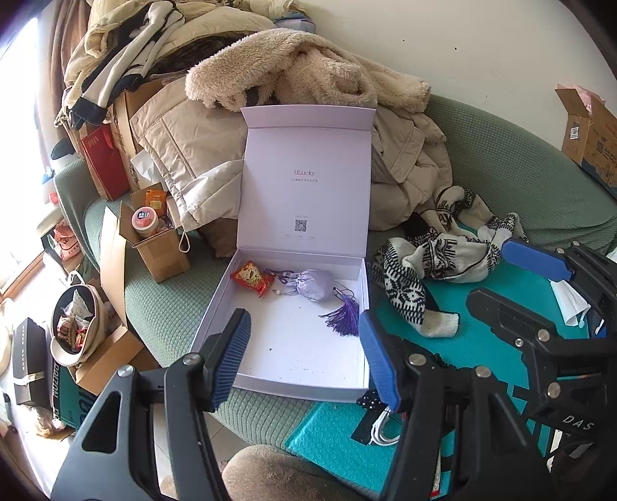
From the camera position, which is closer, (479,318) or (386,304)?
(479,318)

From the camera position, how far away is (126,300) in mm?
415

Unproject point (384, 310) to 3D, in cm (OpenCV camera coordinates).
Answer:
(13.5, 10.6, 37.9)

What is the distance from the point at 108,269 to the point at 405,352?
67.8cm

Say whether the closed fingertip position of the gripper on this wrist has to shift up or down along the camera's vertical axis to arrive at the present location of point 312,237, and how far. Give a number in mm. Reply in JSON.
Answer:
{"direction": "up", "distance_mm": 54}

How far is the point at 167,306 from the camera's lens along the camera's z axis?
1.245 feet

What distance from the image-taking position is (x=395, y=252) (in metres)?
0.38

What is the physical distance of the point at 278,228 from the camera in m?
0.41

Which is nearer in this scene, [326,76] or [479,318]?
[479,318]

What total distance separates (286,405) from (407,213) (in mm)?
474

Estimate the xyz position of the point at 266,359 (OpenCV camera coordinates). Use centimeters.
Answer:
(-5.6, 16.0, 31.3)

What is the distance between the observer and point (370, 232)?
54.2 cm

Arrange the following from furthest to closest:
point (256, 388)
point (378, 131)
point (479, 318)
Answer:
point (378, 131) → point (256, 388) → point (479, 318)

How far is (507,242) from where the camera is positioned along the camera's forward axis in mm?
122

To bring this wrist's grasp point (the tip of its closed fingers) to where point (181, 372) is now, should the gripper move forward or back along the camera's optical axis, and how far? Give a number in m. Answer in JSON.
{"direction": "back", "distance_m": 0.064}

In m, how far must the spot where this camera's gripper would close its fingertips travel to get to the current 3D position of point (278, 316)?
0.26

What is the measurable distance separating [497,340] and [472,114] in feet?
1.84

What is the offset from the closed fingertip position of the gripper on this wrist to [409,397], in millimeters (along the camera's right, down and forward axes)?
(35, 15, -69)

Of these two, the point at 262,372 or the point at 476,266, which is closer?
the point at 262,372

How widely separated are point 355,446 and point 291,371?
14.1cm

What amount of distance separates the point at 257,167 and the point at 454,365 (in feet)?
1.56

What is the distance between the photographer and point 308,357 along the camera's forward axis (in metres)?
0.32

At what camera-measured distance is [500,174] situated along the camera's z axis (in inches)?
18.83

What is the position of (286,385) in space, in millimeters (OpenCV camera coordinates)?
(-22, 159, 241)

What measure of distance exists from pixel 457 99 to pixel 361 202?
584 millimetres

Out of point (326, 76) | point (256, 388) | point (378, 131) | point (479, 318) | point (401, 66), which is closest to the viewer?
point (479, 318)

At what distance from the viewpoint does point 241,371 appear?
296 millimetres
